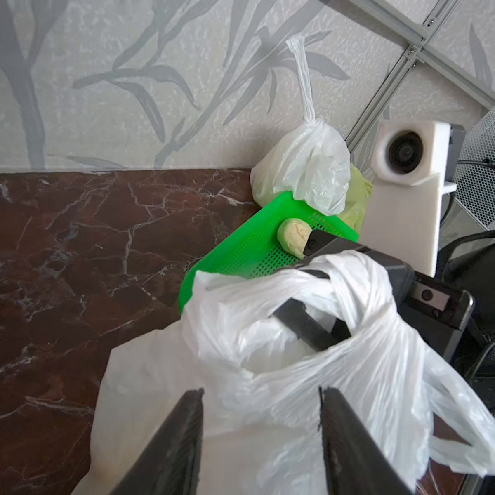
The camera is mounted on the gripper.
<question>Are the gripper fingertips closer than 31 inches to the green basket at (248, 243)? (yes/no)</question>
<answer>Yes</answer>
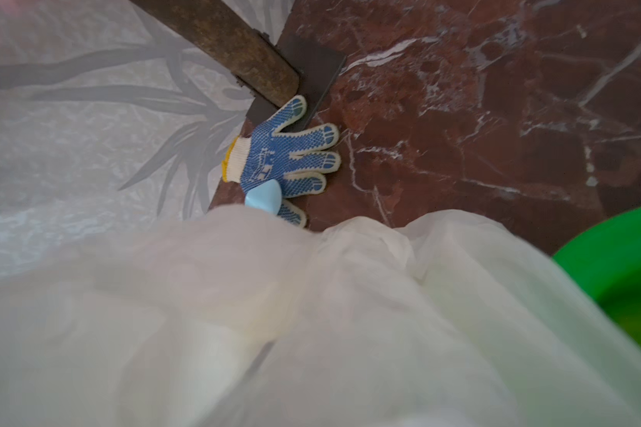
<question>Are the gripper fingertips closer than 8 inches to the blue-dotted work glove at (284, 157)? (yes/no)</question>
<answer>No</answer>
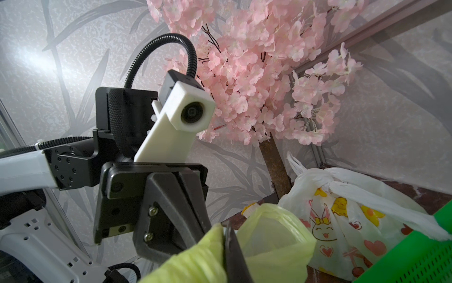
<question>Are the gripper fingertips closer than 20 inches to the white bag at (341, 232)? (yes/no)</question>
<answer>Yes</answer>
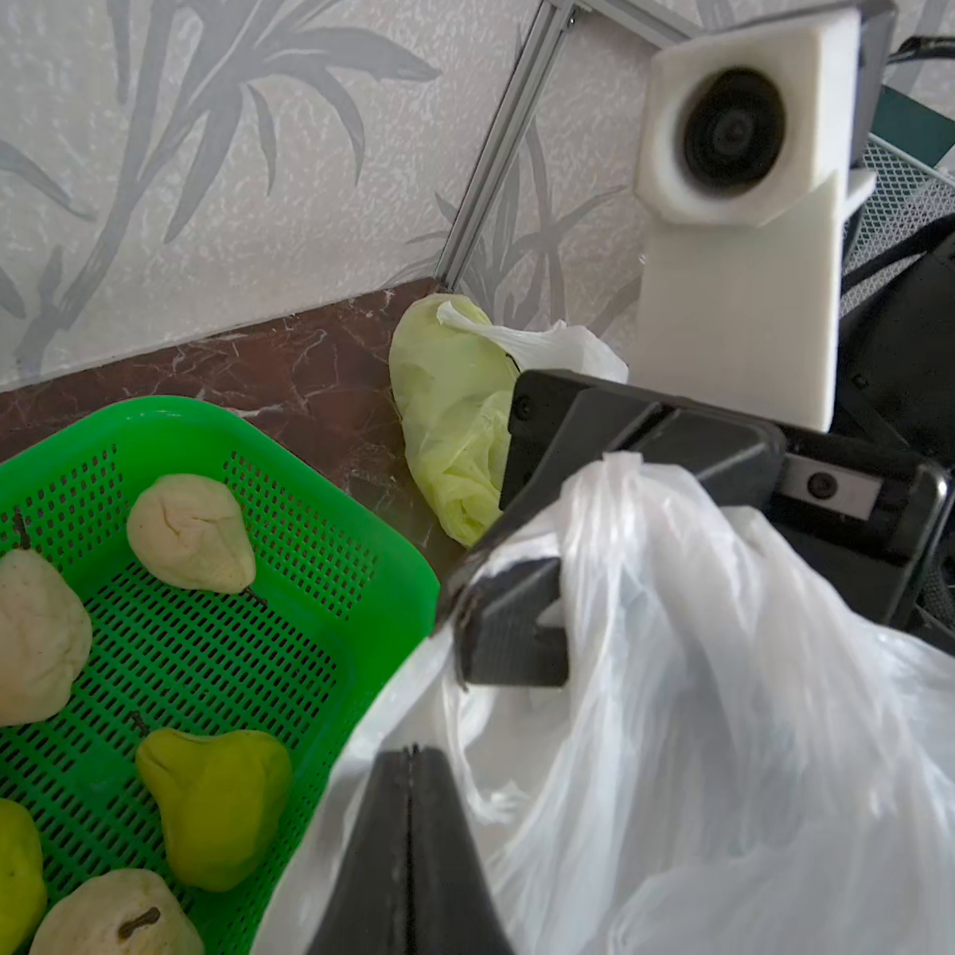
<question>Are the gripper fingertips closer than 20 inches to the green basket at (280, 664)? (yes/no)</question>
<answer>Yes</answer>
